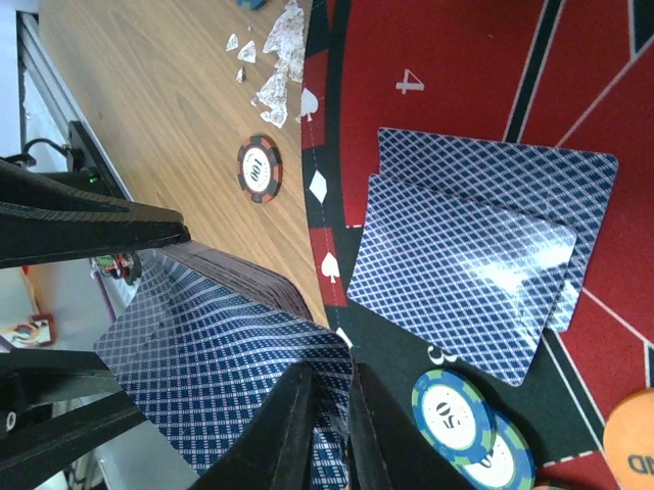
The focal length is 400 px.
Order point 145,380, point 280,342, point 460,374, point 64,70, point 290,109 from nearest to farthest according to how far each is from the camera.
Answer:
point 280,342 → point 145,380 → point 460,374 → point 290,109 → point 64,70

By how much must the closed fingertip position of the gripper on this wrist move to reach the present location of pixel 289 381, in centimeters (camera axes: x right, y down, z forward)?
(-0.8, -0.6, -1.5)

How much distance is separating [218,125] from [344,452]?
229mm

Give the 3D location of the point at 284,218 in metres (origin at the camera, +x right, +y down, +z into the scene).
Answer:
(-0.026, -0.016, 0.234)

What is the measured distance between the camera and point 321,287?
0.721 ft

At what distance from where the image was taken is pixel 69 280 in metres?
0.587

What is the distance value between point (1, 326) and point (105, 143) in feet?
1.634

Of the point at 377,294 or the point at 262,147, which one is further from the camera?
the point at 262,147

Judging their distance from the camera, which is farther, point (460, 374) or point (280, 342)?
point (460, 374)

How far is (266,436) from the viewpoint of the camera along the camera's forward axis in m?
0.061

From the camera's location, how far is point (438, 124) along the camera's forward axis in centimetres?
15.6

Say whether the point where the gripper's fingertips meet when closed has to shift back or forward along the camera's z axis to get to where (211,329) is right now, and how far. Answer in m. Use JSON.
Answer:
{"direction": "forward", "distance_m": 0.024}

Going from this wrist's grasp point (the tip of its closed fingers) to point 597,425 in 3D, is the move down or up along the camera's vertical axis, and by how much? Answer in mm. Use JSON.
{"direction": "down", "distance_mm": 29}

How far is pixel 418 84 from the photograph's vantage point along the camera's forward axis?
158mm

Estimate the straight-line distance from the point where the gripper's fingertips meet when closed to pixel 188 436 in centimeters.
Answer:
4.3

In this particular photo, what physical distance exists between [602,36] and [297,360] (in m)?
0.127

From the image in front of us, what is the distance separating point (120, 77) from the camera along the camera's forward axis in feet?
1.163

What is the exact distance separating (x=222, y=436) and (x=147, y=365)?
3.9 cm

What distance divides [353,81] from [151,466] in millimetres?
519

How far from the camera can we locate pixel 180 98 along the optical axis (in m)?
0.290

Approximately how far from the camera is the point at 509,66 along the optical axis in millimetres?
135

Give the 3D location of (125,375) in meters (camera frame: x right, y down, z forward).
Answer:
(-0.065, 0.041, 0.126)

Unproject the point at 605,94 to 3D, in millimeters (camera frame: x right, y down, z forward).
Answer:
(83, -45, 118)

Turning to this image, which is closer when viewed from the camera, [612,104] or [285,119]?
[612,104]

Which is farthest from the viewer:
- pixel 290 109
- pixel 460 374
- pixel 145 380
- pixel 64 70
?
pixel 64 70

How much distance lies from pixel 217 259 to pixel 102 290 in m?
0.443

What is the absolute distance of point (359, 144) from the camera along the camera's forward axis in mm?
184
